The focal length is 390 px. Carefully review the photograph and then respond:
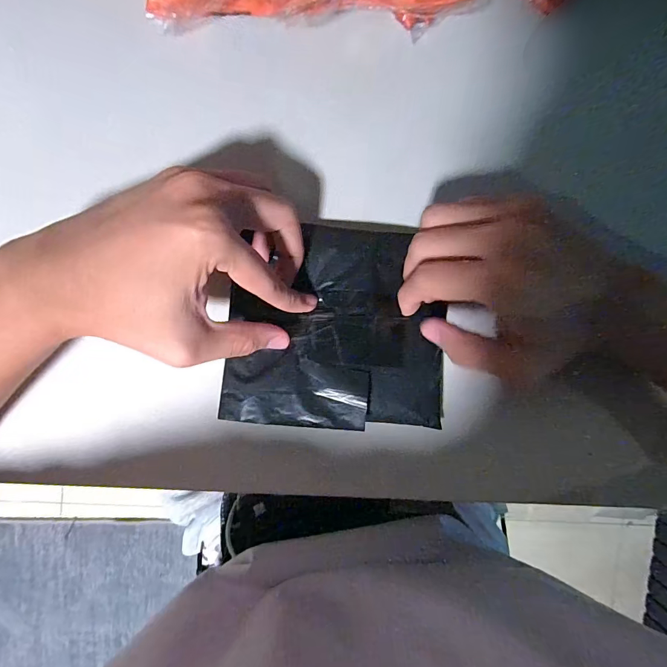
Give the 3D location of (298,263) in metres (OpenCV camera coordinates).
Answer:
(-0.022, -0.044, 0.242)

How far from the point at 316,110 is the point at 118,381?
0.748 feet

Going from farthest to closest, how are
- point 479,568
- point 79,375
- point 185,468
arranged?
point 479,568
point 185,468
point 79,375

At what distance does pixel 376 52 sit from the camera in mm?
263

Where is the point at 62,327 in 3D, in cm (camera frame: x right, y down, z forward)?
(-13.4, -0.3, 19.1)

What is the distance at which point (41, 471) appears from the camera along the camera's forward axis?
0.255 metres

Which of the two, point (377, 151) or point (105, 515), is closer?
point (377, 151)

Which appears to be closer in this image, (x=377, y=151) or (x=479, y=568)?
(x=377, y=151)

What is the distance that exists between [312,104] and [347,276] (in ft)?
0.410

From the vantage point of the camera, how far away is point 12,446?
0.249 m

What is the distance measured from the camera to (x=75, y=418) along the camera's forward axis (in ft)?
0.833

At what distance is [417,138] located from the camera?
272 millimetres

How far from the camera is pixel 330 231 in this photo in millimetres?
253

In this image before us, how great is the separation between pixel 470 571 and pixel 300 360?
21.7cm

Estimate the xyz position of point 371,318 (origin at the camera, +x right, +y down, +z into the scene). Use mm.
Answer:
(25, -10, 254)

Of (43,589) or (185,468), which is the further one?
(43,589)

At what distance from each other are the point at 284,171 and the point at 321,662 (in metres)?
0.309

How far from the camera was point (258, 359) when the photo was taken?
0.814ft

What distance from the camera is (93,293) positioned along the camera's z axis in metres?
0.186

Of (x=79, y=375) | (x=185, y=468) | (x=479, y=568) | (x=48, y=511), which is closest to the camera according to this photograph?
(x=79, y=375)

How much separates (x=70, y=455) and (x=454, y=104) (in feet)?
1.147

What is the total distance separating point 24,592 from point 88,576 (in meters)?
0.168

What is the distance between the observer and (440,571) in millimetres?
303
